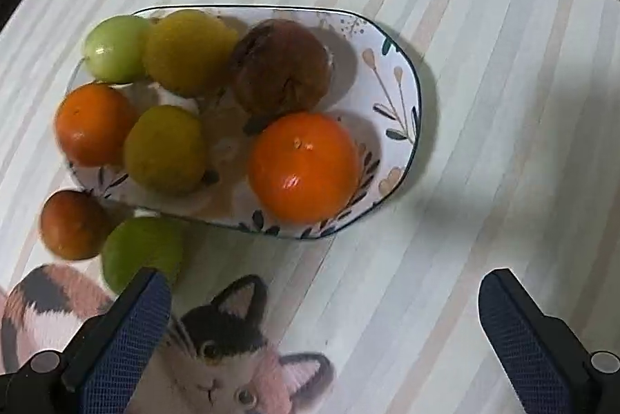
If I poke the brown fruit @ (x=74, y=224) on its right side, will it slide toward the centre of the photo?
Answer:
no
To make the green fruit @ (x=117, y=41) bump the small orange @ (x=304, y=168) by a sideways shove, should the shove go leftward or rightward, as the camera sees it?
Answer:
rightward
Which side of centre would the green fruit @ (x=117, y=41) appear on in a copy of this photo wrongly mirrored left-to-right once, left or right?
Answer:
right
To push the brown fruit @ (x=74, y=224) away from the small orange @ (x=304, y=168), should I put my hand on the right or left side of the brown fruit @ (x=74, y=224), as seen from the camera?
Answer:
right
